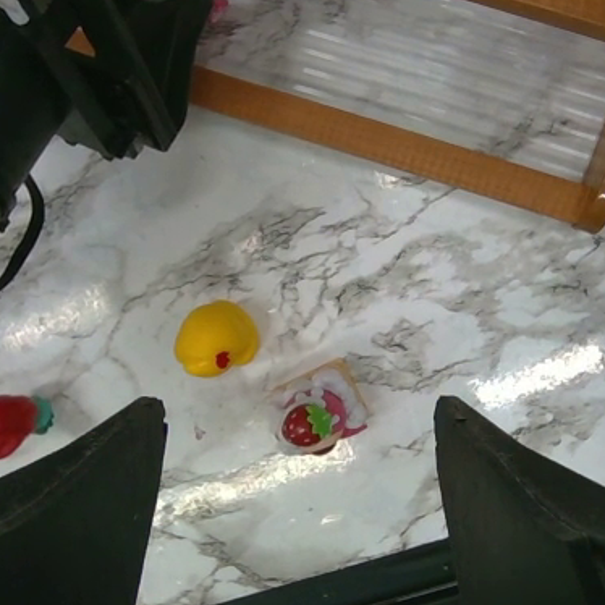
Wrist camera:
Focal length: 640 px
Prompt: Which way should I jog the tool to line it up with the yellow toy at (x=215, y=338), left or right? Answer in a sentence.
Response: From the hand's current position, the yellow toy at (x=215, y=338) is to the left.

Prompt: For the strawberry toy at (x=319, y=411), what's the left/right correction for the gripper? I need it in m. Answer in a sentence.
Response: The left/right displacement of the strawberry toy at (x=319, y=411) relative to the tool tip is 0.005 metres right.

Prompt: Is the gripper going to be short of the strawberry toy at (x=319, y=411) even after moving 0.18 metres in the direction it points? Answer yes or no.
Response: no

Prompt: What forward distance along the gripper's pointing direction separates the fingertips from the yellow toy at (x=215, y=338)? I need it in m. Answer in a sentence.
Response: Depth-wise, along the approach, the yellow toy at (x=215, y=338) lies in front of the fingers by 0.128 metres.

